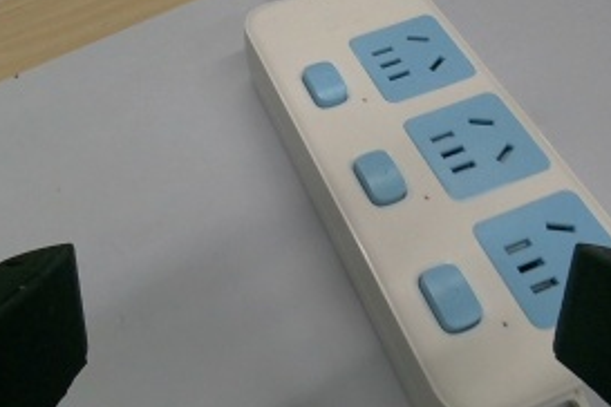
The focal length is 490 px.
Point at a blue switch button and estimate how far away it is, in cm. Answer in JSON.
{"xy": [446, 294], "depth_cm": 13.1}
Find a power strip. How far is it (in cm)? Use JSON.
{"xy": [457, 209], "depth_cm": 14.4}
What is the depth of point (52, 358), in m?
0.079
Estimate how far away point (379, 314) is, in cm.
14.6
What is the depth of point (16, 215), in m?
0.190
